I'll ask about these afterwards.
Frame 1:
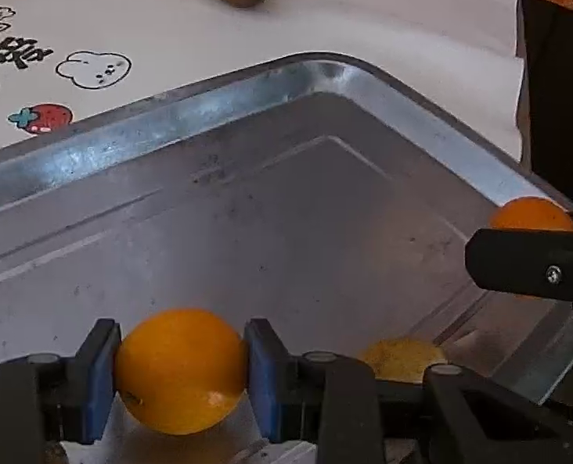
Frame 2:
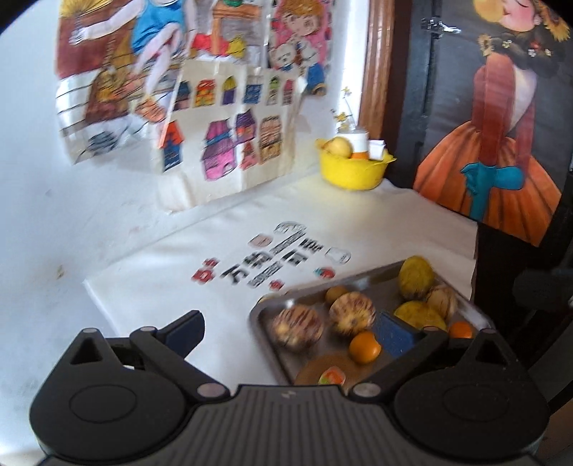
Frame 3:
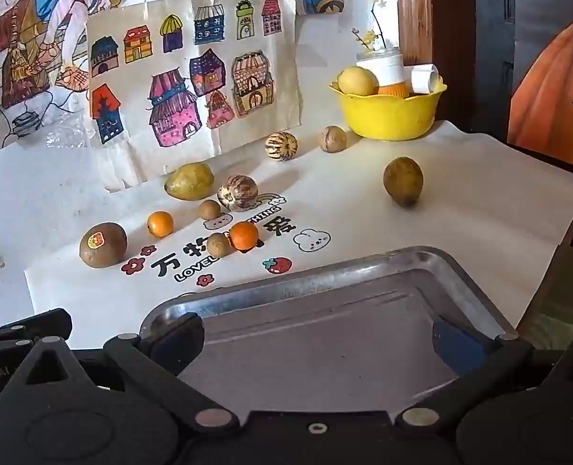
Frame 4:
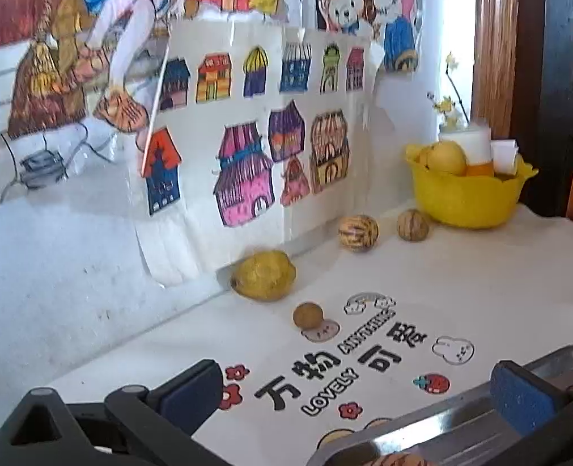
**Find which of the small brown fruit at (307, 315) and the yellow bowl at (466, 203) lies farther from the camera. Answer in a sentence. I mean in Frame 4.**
Measured from the camera, the farther of the small brown fruit at (307, 315) and the yellow bowl at (466, 203) is the yellow bowl.

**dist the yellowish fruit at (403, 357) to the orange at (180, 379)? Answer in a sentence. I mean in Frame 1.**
The real-world distance between the yellowish fruit at (403, 357) and the orange at (180, 379) is approximately 7.3 centimeters.

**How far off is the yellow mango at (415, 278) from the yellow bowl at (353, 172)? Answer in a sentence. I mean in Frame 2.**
The segment joining the yellow bowl at (353, 172) and the yellow mango at (415, 278) has a length of 36.0 centimeters.

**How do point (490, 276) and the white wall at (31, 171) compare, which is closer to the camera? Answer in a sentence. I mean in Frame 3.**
From the camera's viewpoint, the closer of point (490, 276) and the white wall at (31, 171) is point (490, 276).

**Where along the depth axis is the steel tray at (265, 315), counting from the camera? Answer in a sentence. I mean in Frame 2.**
The steel tray at (265, 315) lies at roughly 31.4 centimeters from the camera.

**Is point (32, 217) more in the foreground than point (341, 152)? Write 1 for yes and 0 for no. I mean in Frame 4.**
1

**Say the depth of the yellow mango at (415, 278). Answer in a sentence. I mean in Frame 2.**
Seen from the camera, the yellow mango at (415, 278) lies at a depth of 33.4 centimeters.

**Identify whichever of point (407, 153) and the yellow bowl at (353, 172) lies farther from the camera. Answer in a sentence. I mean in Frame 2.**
In terms of distance to the camera, between point (407, 153) and the yellow bowl at (353, 172) the larger belongs to point (407, 153).

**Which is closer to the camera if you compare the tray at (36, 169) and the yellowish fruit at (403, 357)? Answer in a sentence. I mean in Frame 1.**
Of the tray at (36, 169) and the yellowish fruit at (403, 357), the camera is closer to the yellowish fruit.

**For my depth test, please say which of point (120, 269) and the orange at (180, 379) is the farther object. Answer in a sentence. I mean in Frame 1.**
Ranking point (120, 269) and the orange at (180, 379) by depth, the farther comes out as point (120, 269).

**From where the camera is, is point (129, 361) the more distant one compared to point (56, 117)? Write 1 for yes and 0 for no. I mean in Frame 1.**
0

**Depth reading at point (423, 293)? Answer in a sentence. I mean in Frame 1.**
Along the camera's viewing axis, point (423, 293) is 22.3 centimeters out.

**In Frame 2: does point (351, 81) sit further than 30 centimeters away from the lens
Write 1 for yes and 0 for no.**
1

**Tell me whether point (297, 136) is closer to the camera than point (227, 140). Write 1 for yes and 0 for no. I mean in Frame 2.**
0

